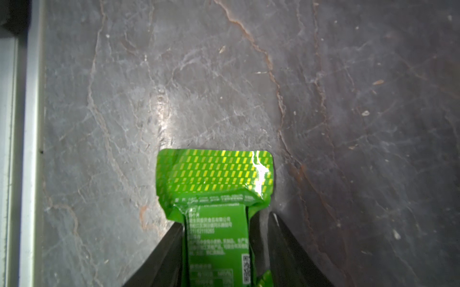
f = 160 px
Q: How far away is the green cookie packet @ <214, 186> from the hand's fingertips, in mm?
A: 27 millimeters
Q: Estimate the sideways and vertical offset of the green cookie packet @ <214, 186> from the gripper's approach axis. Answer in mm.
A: left: 7 millimeters; up: 25 millimeters
